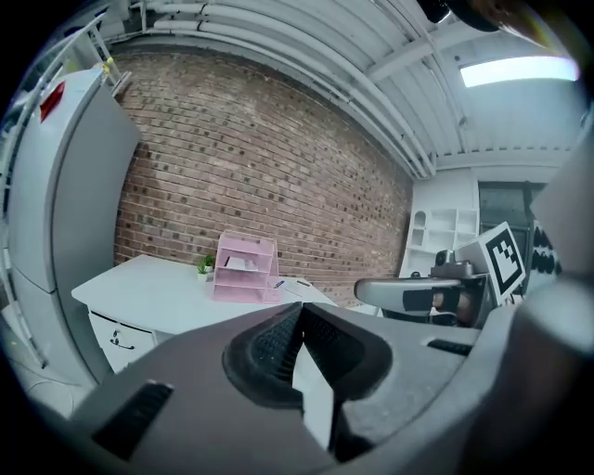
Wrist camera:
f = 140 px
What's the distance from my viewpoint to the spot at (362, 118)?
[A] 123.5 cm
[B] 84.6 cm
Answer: A
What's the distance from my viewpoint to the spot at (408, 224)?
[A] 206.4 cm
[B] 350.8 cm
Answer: A
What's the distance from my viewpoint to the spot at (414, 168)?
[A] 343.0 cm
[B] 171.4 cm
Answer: B
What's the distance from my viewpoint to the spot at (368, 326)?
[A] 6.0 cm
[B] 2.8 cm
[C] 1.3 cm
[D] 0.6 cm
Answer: A
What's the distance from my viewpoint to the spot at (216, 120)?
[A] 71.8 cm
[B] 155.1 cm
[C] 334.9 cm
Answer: A
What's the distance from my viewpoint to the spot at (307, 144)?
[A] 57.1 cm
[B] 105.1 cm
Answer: B
